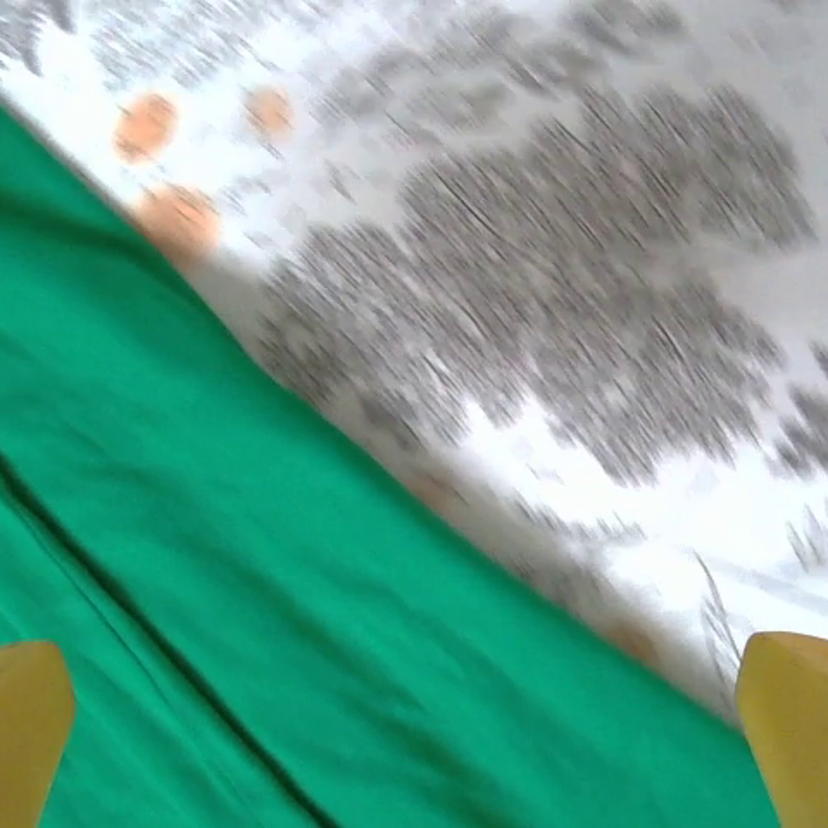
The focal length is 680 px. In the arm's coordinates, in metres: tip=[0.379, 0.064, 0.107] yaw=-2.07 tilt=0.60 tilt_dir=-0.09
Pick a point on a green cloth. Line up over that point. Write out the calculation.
Green cloth: at (75, 470)
Spot straight below the gripper: (488, 583)
Error right in the picture: about -0.126 m
Error up in the picture: about 0.033 m
Picture right, in the arm's axes = (cos(yaw), sin(yaw)) = (cos(-2.07), sin(-2.07)) = (-0.479, -0.878)
Picture up, in the arm's axes = (-sin(yaw), cos(yaw)) = (0.878, -0.479)
Move = error right * picture right + error up * picture up = -0.126 * (-0.479, -0.878) + 0.033 * (0.878, -0.479) = (0.089, 0.095) m
New position = tip + move = (0.379, 0.064) + (0.089, 0.095) = (0.468, 0.159) m
Length of the move = sqrt(0.089^2 + 0.095^2) = 0.130 m
Lined up to begin with (within 0.02 m)? 0.130 >= 0.02, so no
